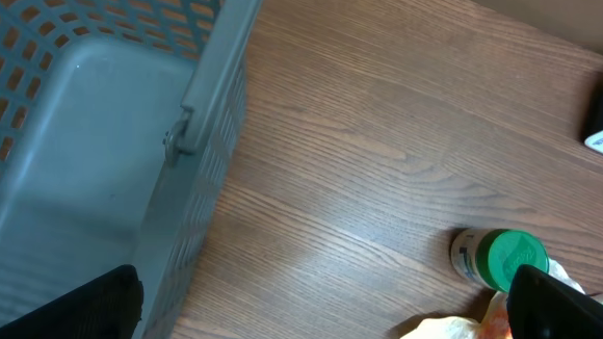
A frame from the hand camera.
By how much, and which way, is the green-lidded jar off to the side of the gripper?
Right by 0.186 metres
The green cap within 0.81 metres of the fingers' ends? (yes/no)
Yes
